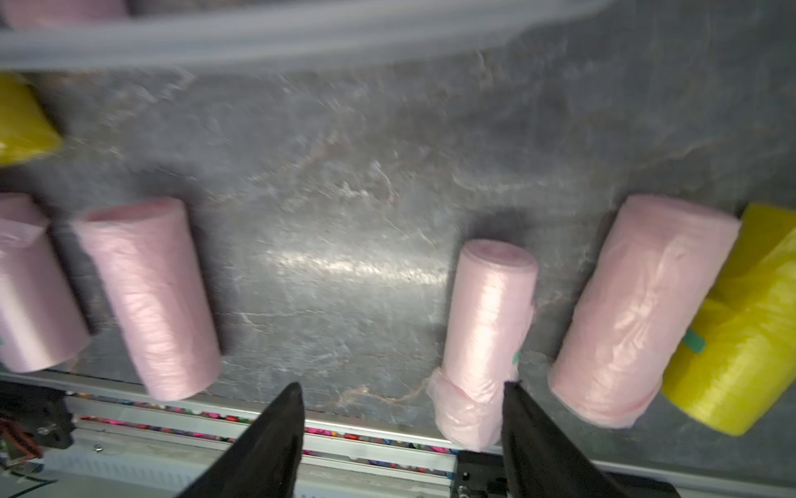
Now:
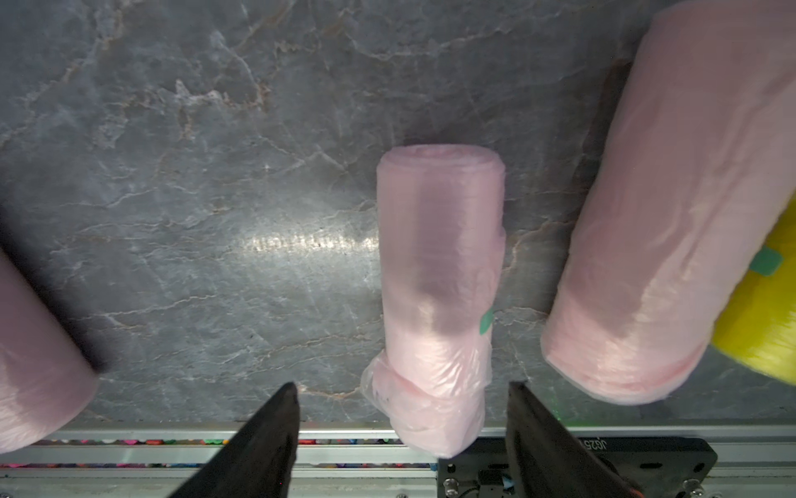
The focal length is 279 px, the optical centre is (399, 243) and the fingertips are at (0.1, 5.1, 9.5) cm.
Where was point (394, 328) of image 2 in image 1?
[455, 352]
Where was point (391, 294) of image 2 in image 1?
[456, 331]
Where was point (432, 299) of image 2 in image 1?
[483, 338]
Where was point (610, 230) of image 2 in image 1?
[598, 311]
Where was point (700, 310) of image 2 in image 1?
[650, 368]
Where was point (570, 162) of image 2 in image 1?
[577, 261]
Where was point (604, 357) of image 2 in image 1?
[590, 391]
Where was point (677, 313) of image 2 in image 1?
[635, 367]
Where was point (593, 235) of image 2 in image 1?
[587, 312]
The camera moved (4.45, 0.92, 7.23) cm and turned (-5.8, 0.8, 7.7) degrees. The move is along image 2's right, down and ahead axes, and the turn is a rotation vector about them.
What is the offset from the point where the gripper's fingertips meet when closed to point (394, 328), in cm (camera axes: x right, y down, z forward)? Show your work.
In image 1: (455, 352)
Lens distortion: small
Corrected for the turn = (455, 352) rotated by (5.8, -0.8, -7.7) degrees = (461, 313)
Shift in x = 461 − 394 = 67 px
Pixels from centre = 461 − 399 = 62 px
Depth = (focal length × move right − pixels from centre × move ahead) / shift = (279 × 4.45 − 62 × 7.23) / 67 = (1241.55 − 448.26) / 67 = 793.29 / 67 = 11.8 cm
Right of the camera ≈ -0.2 cm
Down from the camera ≈ 3.4 cm
Offset = (right, down, depth) − fingertips = (-0.2, 3.4, 11.8) − (0.1, 5.1, 9.5) = (-0.3, -1.7, 2.3) cm
Would the fingertips close on that exact spot? no
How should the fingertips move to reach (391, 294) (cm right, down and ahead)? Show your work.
In image 1: (456, 331)
Lens distortion: small
Corrected for the turn = (456, 331) rotated by (5.8, -0.8, -7.7) degrees = (460, 293)
Shift in x = 460 − 391 = 69 px
Pixels from centre = 460 − 399 = 61 px
Depth = (focal length × move right − pixels from centre × move ahead) / shift = (279 × 4.45 − 61 × 7.23) / 69 = (1241.55 − 441.03) / 69 = 800.52 / 69 = 11.6 cm
Right of the camera = (x − centre x) × depth / focal length = (391 − 399) × 11.6 / 279 = -0.3 cm
Down from the camera = (y − centre y) × depth / focal length = (294 − 243) × 11.6 / 279 = 2.1 cm
Offset = (right, down, depth) − fingertips = (-0.3, 2.1, 11.6) − (0.1, 5.1, 9.5) = (-0.4, -3.0, 2.1) cm
Would the fingertips close on that exact spot? no
